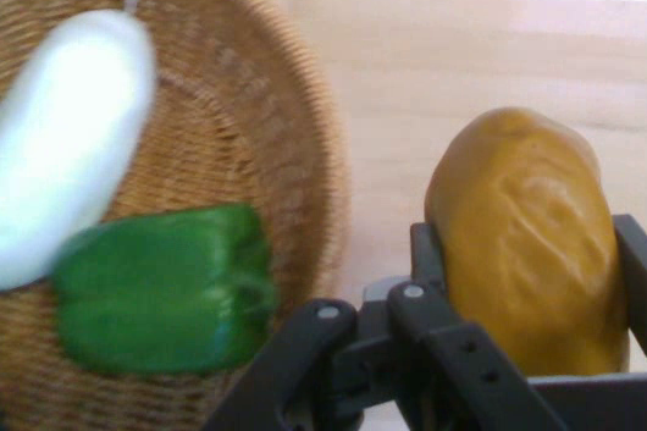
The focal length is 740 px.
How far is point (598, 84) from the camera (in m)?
0.39
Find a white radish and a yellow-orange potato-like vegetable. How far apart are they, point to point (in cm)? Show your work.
White radish: pixel (77, 106), depth ≈ 31.5 cm
Yellow-orange potato-like vegetable: pixel (516, 208), depth ≈ 16.1 cm
Gap in the image plane ≈ 16.3 cm
Depth gap = 31.5 - 16.1 = 15.4 cm
Straight-line distance = sqrt(gap in the image plane^2 + depth gap^2) = sqrt(16.3^2 + 15.4^2) = 22.4 cm
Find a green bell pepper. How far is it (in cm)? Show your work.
Location: (169, 293)
Edge pixels: (59, 309), (271, 280)
Size in pixels = sqrt((271 - 59)^2 + (309 - 280)^2) = 214 px
Physical size ≈ 8.3 cm
Distance = focal length * physical size / size in pixels = 740 * 8.3 / 214 = 28.7 cm
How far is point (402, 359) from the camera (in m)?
0.13
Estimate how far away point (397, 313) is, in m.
0.13
